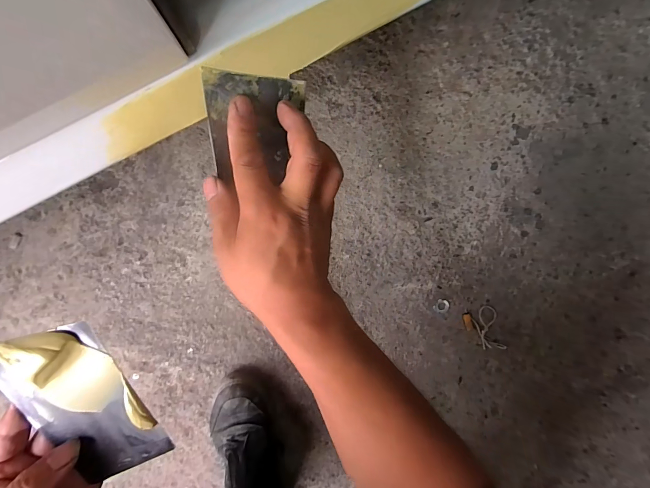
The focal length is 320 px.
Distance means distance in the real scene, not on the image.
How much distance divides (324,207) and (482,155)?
1.214 ft

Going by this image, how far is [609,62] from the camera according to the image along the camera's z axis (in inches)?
19.48

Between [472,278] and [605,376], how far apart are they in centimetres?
29.6

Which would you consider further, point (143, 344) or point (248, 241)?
point (143, 344)

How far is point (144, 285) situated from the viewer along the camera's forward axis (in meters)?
0.492

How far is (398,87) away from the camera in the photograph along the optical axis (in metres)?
0.477

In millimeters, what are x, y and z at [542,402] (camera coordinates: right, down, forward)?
(371, 271, 542)

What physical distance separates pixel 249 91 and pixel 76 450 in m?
0.288

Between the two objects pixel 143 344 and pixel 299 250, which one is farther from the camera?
pixel 143 344

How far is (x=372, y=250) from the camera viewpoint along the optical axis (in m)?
0.498

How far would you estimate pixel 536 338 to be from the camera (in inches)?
20.81

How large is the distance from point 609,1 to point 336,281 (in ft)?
1.964

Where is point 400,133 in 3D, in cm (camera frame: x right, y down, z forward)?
(11.4, -16.7, 48.2)

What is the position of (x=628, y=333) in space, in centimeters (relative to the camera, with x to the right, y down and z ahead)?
(51.3, 15.1, 53.6)

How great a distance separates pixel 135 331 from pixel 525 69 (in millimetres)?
727

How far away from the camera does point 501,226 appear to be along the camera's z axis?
0.505 m

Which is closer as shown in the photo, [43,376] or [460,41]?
[43,376]

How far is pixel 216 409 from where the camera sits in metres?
0.478

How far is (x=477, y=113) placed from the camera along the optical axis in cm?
48.5

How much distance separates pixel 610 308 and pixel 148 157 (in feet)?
2.541

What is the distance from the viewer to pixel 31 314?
1.607 ft
